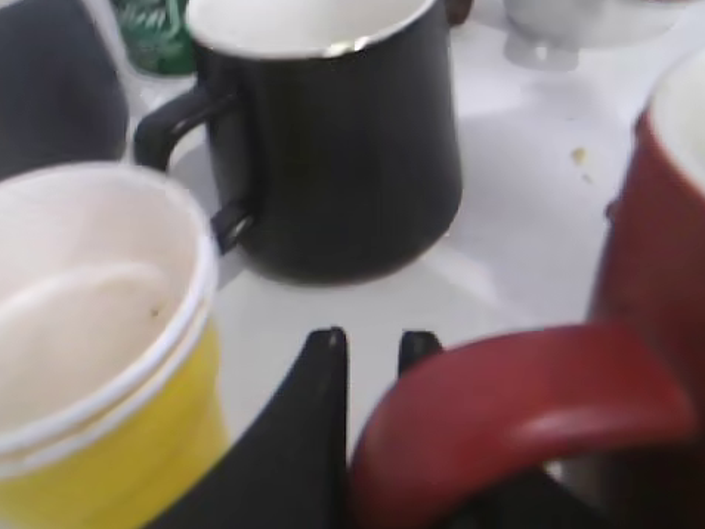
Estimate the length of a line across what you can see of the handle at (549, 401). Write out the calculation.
Actual size ≈ 3.4 cm
Edges: (352, 486), (658, 355)
Apparent size = sqrt((658 - 352)^2 + (486 - 355)^2) = 333 px
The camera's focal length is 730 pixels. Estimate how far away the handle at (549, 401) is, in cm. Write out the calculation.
Depth = focal length * actual size / apparent size = 730 * 3.4 / 333 = 7.5 cm
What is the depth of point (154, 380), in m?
0.124
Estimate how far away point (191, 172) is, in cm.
29.6
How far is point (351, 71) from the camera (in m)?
0.196
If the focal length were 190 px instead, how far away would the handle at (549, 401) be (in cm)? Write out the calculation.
Depth = focal length * actual size / apparent size = 190 * 3.4 / 333 = 1.9 cm
